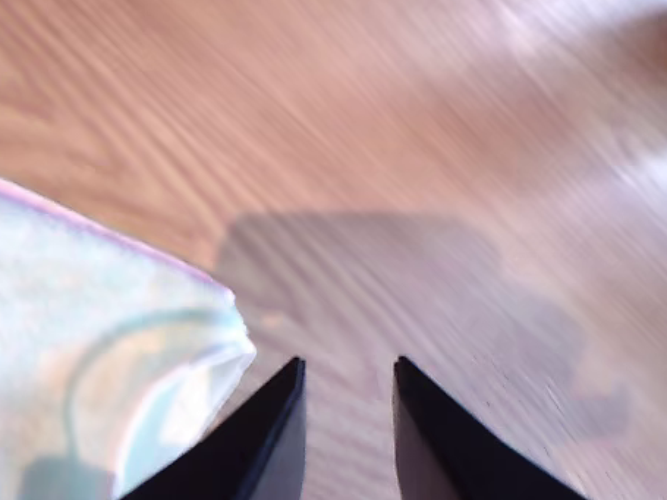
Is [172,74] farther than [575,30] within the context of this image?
No

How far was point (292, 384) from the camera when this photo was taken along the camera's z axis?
0.379ft

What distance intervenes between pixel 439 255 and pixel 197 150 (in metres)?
0.095

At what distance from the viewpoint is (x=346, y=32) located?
0.239m

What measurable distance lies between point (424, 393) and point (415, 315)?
0.129 m

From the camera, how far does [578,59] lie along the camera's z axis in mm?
275

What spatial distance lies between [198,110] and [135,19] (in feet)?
0.112

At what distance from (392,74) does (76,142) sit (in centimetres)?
11.3

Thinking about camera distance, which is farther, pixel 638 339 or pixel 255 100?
pixel 638 339

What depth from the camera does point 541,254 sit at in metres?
0.261

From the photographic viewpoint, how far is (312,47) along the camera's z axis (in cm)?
23.4

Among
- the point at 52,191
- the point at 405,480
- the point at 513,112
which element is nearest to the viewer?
the point at 405,480

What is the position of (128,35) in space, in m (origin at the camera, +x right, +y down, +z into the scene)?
(-0.065, -0.068, 0.212)

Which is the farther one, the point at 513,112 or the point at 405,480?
the point at 513,112

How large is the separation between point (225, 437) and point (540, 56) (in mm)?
225

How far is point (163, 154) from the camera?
0.213 metres

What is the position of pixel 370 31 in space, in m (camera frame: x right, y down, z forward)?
(0.013, -0.080, 0.242)

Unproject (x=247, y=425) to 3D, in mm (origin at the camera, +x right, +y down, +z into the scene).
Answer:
(-13, 26, 100)

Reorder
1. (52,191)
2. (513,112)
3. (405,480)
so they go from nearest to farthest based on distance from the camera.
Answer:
1. (405,480)
2. (52,191)
3. (513,112)

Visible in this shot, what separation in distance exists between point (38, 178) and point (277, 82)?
83mm

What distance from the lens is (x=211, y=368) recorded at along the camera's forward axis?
0.700ft

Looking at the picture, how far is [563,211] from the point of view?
0.267 metres

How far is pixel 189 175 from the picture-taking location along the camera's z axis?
21.5cm
